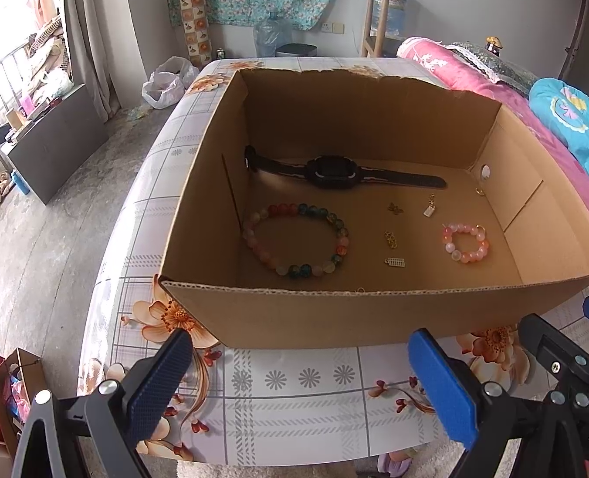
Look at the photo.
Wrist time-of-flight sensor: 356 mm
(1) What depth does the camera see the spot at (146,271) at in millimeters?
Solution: About 221 mm.
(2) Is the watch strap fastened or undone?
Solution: The watch strap is undone and laid out flat.
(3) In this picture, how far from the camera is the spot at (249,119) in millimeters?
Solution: About 268 mm.
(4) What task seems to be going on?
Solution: Sorting or picking up jewellery and small accessories
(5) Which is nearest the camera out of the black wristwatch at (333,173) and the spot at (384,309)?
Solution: The spot at (384,309).
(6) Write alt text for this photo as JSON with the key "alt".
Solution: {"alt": "A cardboard box holding a black watch, two beaded bracelets and small charms, on a floral-patterned cover, with gripper fingers in front."}
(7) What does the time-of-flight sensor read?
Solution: The time-of-flight sensor reads 356 mm.
